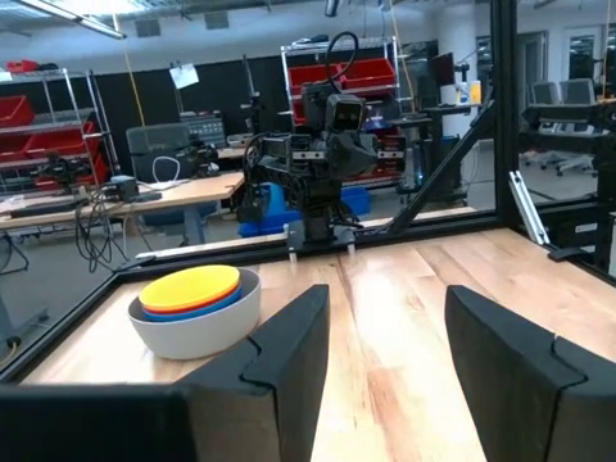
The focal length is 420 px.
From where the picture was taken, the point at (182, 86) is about 4086 mm away.
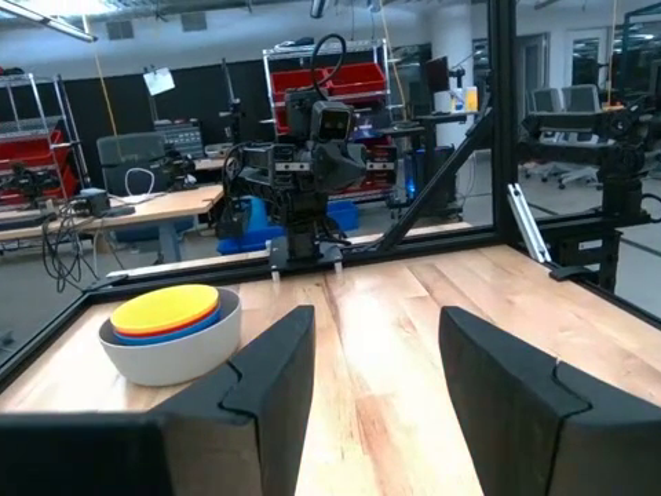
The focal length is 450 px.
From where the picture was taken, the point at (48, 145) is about 3438 mm away.
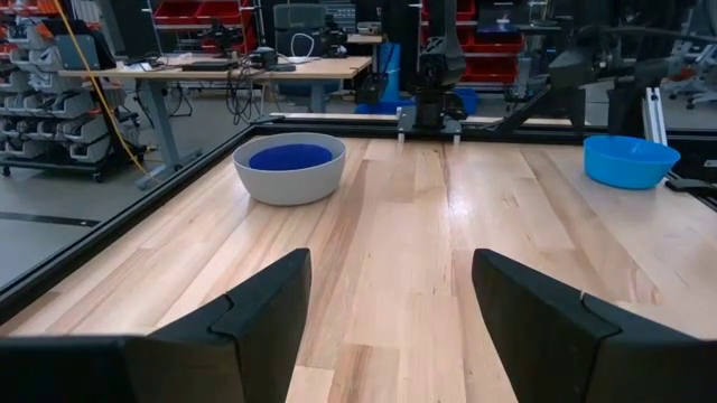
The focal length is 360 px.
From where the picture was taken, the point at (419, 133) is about 727 mm away.
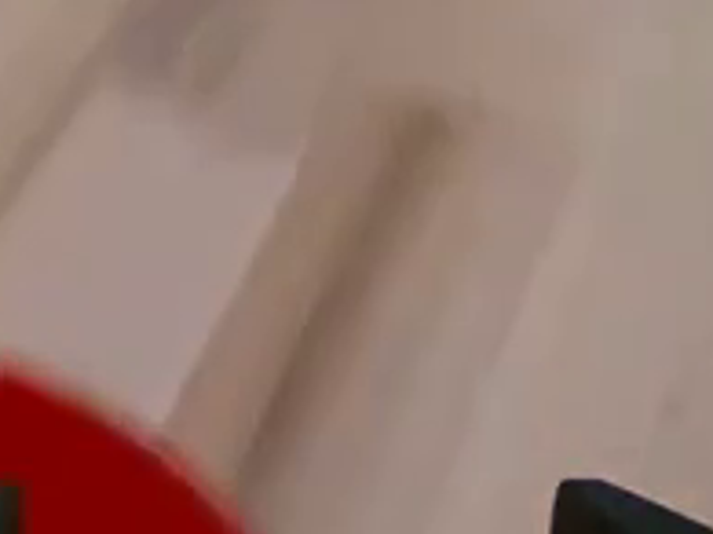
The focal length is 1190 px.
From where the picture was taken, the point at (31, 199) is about 205 mm away.
